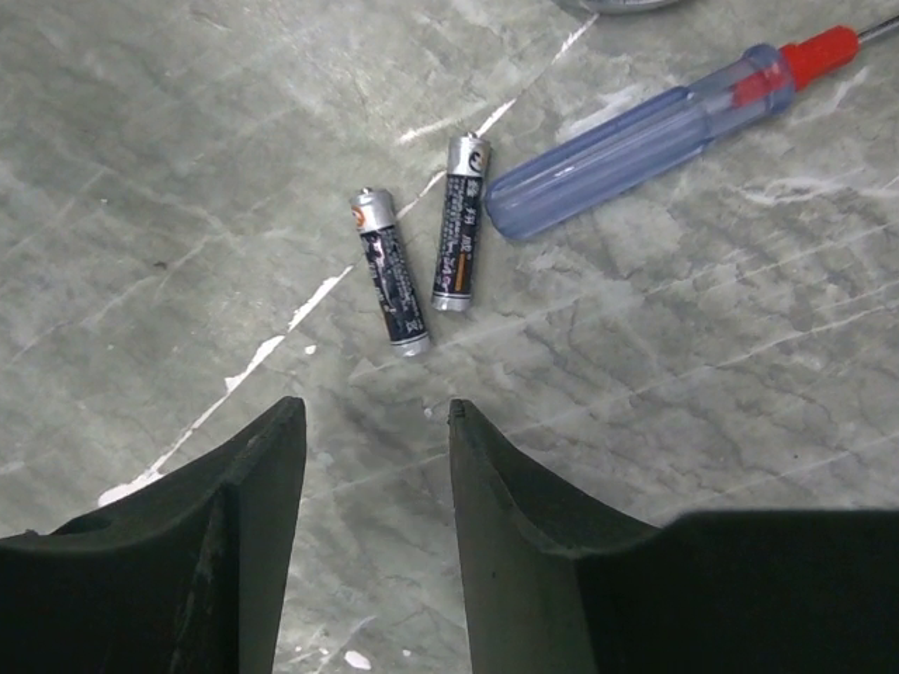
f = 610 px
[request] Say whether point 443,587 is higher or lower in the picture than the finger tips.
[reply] Lower.
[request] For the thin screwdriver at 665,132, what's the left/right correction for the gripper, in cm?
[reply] 6.6 centimetres to the right.
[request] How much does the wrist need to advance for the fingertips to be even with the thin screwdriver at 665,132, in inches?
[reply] Approximately 1.6 inches.
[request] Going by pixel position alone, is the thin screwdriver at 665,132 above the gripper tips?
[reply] Yes.
